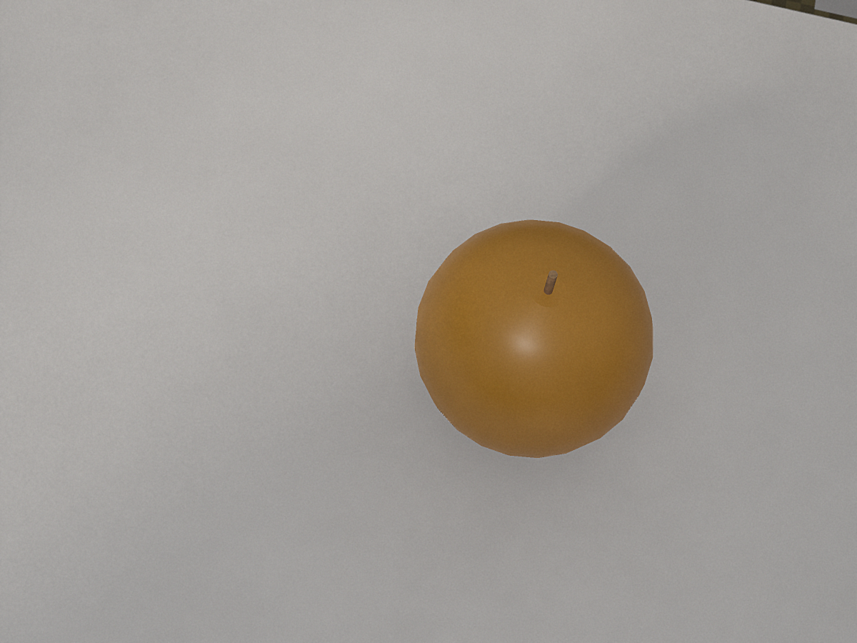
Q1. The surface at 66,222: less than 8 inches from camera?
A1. no

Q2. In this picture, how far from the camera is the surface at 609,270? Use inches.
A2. 16.2 inches

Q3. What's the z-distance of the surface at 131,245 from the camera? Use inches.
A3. 18.6 inches

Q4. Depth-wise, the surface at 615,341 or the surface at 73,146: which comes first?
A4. the surface at 615,341

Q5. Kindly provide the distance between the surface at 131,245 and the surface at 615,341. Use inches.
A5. 6.6 inches

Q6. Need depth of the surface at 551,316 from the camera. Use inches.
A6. 15.7 inches

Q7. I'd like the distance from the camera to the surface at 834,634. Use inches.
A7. 17.0 inches

